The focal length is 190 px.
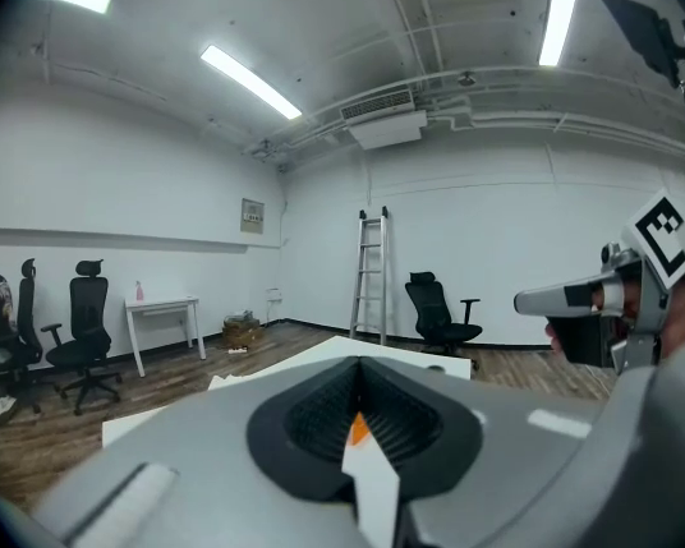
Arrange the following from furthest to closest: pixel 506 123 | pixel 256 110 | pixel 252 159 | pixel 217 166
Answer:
pixel 252 159, pixel 217 166, pixel 256 110, pixel 506 123

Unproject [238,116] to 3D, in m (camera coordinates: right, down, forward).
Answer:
(-1.328, -1.942, 1.836)

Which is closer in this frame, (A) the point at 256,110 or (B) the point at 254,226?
(A) the point at 256,110

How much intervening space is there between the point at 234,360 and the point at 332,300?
147.0 centimetres

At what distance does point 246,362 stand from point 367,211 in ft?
7.600

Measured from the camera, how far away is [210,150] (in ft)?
6.515

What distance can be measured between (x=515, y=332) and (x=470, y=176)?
1.900m

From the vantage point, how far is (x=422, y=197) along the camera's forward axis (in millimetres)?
2148

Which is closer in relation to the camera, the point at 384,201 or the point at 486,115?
the point at 486,115

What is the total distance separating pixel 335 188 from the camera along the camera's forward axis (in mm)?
2697

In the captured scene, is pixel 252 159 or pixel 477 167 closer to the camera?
pixel 477 167

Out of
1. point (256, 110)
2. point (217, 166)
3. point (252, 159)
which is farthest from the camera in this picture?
point (252, 159)

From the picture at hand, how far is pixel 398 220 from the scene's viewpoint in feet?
7.553

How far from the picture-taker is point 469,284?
75.86 inches

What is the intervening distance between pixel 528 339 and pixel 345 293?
2361 millimetres

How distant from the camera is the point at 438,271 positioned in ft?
6.857

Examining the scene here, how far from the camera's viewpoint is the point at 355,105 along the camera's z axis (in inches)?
63.94

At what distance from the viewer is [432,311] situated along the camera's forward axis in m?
1.803

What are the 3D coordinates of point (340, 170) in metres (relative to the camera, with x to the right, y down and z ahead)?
(-0.042, -1.544, 2.655)

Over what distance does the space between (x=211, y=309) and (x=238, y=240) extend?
1.002 m

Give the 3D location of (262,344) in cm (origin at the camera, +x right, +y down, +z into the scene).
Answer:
(-101.6, 89.4, 230.0)

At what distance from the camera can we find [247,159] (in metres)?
2.483

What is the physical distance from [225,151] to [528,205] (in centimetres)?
387.6
